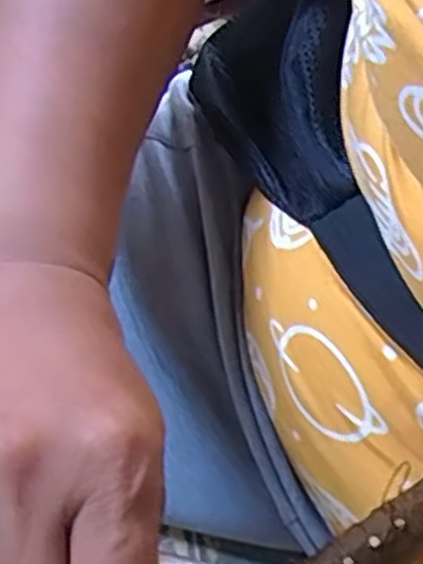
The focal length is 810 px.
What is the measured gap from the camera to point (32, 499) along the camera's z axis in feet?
0.616

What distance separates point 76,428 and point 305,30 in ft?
0.693

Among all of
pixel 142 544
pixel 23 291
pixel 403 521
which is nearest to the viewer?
pixel 142 544

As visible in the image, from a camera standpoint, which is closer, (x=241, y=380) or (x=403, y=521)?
(x=403, y=521)

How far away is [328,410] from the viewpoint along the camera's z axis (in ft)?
1.001

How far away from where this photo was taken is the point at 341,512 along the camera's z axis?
30.8cm

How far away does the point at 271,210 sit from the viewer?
34.6 cm

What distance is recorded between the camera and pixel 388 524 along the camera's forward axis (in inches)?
10.33

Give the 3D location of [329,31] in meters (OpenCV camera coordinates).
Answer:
(0.048, -0.102, 0.327)

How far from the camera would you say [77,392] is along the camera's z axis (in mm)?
203

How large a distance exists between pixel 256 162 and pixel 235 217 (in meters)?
0.037

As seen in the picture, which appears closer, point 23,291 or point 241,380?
point 23,291

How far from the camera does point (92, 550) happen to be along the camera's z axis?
0.188 meters

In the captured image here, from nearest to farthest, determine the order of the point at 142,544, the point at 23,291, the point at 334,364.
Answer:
1. the point at 142,544
2. the point at 23,291
3. the point at 334,364

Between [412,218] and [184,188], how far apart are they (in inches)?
5.45

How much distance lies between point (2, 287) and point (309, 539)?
164 mm

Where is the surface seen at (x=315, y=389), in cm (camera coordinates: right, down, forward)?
(3.8, 4.0, 30.8)

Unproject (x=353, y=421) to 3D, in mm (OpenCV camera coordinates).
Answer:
(51, 50, 300)

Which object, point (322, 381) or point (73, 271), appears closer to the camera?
point (73, 271)

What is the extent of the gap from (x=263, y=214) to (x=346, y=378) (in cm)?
8.5

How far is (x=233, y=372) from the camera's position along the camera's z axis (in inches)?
13.79

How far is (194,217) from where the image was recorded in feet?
1.215

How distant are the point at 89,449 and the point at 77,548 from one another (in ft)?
0.073
